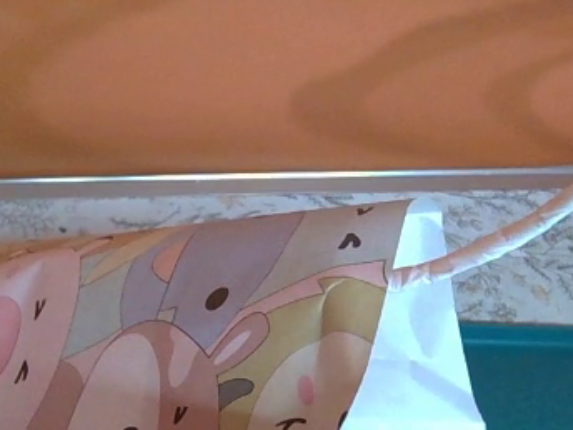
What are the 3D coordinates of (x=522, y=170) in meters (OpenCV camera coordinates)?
(0.215, -0.040, 0.590)

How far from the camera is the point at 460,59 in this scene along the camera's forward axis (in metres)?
0.514

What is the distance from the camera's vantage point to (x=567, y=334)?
1.430ft

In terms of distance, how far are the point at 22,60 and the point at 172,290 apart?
0.329 metres

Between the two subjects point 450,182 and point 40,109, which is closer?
point 40,109

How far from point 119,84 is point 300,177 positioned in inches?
6.15

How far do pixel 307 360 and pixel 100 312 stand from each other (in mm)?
74

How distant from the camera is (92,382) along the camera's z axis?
6.59 inches

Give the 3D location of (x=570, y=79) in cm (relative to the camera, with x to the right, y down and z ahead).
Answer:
(24.0, -11.4, 55.1)

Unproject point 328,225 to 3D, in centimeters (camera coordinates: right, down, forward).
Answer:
(1.0, 0.3, 15.8)

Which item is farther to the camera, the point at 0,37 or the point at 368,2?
the point at 368,2

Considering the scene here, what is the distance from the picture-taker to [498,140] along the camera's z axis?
580 millimetres

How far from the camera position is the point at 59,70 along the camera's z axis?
45.1 cm

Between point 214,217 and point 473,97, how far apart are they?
0.239 meters

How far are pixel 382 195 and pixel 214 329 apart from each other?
1.261 feet

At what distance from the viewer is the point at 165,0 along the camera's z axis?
43.5 cm

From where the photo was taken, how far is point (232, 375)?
0.142 m

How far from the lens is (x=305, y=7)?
459 millimetres

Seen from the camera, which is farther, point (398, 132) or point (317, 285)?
point (398, 132)

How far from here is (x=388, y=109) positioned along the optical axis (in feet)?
1.741

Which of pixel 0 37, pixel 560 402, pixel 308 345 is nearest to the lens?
pixel 308 345

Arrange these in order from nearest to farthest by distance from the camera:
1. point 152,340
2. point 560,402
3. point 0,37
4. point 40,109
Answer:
point 152,340
point 560,402
point 0,37
point 40,109

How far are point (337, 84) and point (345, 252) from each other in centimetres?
37.2
